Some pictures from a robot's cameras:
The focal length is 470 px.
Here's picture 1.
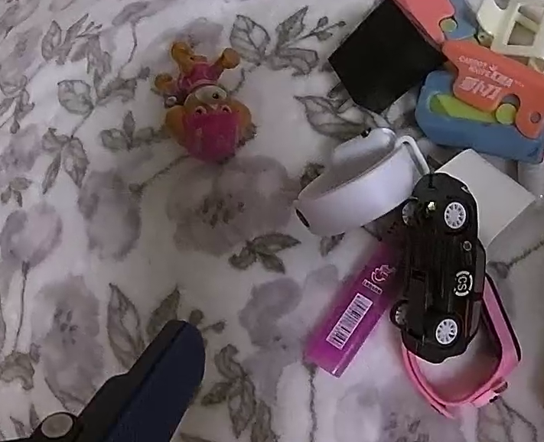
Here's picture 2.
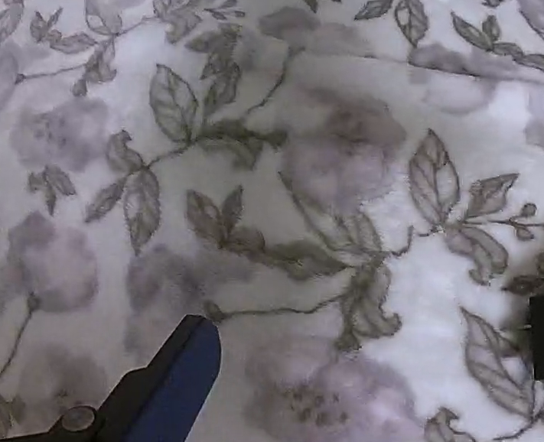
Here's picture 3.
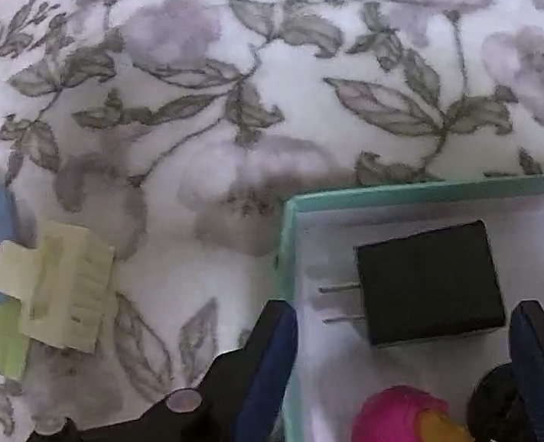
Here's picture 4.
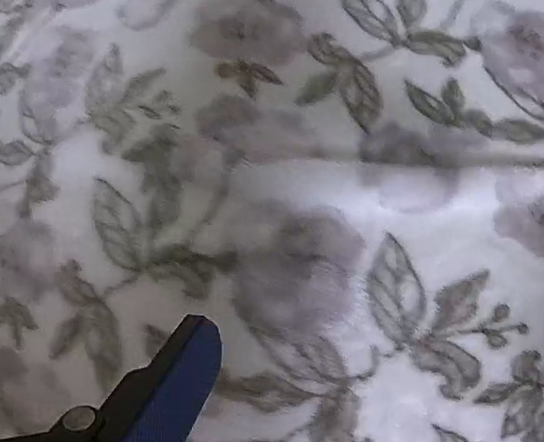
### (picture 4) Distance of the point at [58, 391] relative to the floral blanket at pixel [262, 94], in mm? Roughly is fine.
about 193 mm

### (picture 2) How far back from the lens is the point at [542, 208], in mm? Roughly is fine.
about 204 mm

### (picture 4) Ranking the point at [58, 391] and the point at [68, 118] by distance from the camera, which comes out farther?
the point at [68, 118]

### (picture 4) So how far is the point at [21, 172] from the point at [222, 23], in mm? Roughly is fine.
about 154 mm

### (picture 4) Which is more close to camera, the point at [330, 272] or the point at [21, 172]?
the point at [330, 272]

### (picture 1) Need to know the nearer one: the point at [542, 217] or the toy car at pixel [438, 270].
the toy car at pixel [438, 270]

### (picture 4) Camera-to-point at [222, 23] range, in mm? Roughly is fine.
about 270 mm

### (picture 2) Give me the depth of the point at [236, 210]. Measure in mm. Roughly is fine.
about 226 mm

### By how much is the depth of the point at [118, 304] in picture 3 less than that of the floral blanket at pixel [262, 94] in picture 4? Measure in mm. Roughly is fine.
43 mm

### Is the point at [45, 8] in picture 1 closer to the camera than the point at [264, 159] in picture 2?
no

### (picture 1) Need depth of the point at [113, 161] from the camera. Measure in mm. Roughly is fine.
about 298 mm

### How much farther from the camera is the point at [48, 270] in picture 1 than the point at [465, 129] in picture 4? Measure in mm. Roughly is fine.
61 mm

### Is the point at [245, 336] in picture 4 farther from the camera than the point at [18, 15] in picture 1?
no

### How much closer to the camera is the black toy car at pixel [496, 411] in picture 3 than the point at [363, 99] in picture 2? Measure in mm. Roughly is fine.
90 mm

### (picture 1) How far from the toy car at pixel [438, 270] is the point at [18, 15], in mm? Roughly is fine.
about 489 mm

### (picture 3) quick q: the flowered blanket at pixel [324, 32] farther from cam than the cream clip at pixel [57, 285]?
yes

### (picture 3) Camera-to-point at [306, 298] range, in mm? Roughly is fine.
about 192 mm

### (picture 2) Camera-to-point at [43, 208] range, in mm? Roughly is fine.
about 243 mm

